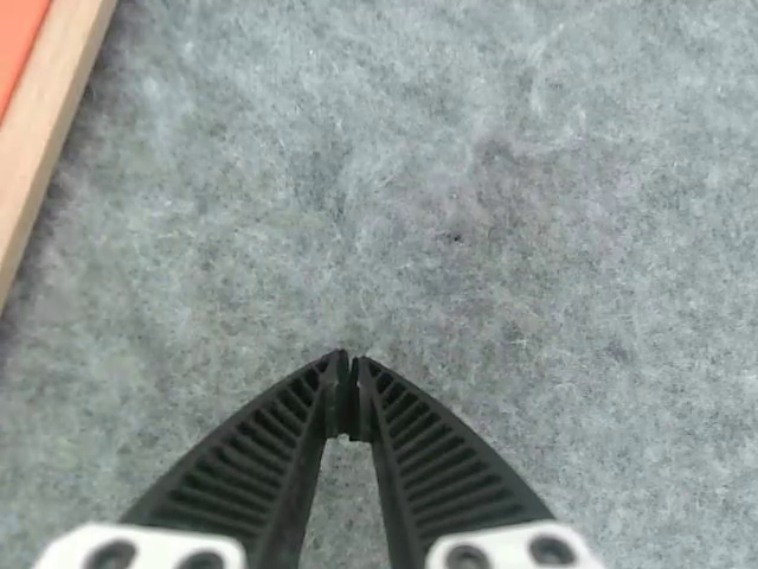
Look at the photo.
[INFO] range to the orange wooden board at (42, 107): 4.7 in
